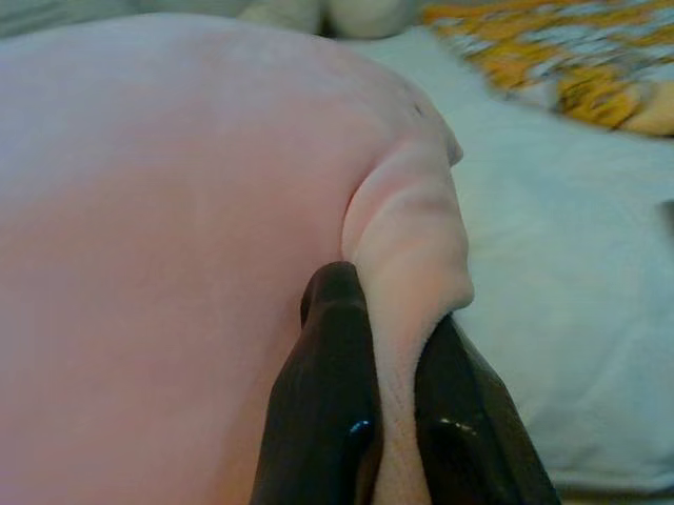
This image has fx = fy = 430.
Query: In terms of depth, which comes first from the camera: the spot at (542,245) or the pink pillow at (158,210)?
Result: pink pillow at (158,210)
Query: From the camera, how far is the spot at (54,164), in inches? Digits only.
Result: 4.5
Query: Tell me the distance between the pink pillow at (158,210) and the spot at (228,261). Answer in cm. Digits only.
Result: 2.2
